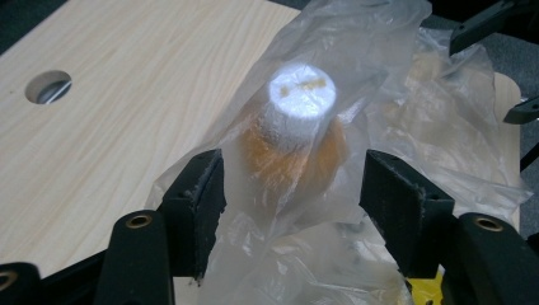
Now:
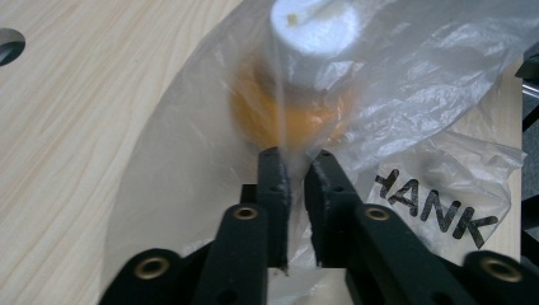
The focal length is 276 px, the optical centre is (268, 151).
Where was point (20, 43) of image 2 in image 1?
[67, 83]
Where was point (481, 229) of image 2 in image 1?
hidden
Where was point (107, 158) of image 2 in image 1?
[133, 183]
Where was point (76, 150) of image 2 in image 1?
[108, 176]
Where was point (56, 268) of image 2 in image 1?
hidden
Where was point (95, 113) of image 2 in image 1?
[125, 144]
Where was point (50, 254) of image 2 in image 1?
hidden
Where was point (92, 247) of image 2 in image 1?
hidden
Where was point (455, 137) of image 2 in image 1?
[448, 173]
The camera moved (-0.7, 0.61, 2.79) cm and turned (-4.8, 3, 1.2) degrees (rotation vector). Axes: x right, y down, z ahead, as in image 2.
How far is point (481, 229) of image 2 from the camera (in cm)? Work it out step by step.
Match in image 1: hidden, so can't triangulate
Estimated depth ≈ 22.1 cm
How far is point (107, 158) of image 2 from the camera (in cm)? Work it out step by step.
Match in image 1: (133, 183)
Lens distortion: small
With the camera's turn undone = (133, 183) rotated by (4.8, -3, -1.2) degrees = (116, 163)
Parallax in x = 116 - 107 = 9 px, too small to triangulate
Estimated depth ≈ 23.3 cm
